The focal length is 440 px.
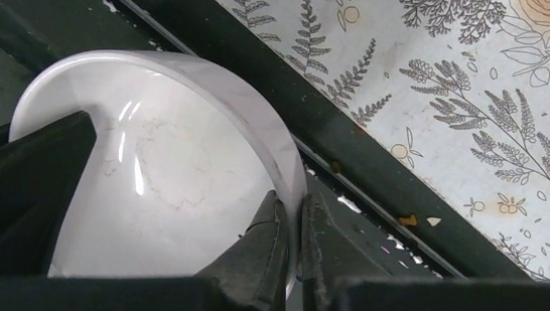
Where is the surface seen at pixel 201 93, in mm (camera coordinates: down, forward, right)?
(-18, 126, -21)

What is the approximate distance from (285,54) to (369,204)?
9.4cm

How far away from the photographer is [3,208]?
149 mm

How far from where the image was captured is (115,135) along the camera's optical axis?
17.8cm

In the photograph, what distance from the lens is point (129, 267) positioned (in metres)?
0.184

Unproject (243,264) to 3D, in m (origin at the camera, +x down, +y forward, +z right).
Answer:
(0.021, 0.085, -0.006)

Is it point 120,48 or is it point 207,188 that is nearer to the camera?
point 207,188

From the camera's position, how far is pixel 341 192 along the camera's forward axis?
9.39 inches

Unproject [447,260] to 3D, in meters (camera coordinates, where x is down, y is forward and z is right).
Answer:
(0.060, 0.246, 0.099)

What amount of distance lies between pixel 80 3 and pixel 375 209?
0.191 meters

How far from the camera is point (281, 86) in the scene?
22.6 centimetres

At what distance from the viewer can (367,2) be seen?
0.642ft

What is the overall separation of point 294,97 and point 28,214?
130 mm

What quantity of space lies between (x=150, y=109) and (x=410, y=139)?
126 millimetres

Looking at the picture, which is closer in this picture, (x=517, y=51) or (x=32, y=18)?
(x=517, y=51)

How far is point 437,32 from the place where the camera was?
19.4cm

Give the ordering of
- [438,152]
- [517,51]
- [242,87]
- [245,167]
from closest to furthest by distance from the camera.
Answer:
[242,87]
[245,167]
[517,51]
[438,152]

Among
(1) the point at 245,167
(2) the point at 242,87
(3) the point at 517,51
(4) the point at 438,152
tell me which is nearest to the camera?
(2) the point at 242,87

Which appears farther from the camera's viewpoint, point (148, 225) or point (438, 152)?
point (438, 152)

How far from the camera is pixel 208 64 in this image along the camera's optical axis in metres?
0.147

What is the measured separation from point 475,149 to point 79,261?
187mm

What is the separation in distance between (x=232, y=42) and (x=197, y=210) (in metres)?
0.090

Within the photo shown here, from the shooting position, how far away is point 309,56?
0.212m
